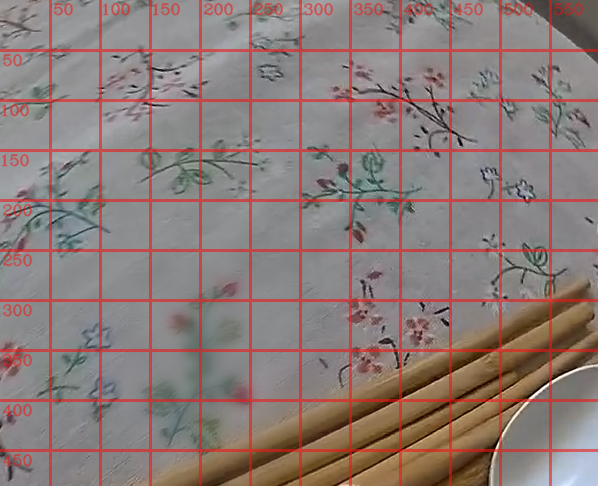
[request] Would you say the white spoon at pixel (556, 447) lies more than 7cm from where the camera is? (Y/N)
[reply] Y
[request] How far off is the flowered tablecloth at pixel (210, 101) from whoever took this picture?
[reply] 20.9cm
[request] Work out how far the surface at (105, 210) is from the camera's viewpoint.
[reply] 18.1cm
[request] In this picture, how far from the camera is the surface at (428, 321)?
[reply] 17.0cm
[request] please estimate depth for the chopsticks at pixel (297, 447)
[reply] 14.4cm
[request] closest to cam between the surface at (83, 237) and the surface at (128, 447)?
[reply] the surface at (128, 447)
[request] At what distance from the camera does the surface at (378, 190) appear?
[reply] 19.3cm
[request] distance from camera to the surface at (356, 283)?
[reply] 17.4cm
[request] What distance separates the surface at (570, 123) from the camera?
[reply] 22.5cm
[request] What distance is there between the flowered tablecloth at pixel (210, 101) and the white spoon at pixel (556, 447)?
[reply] 17.5cm
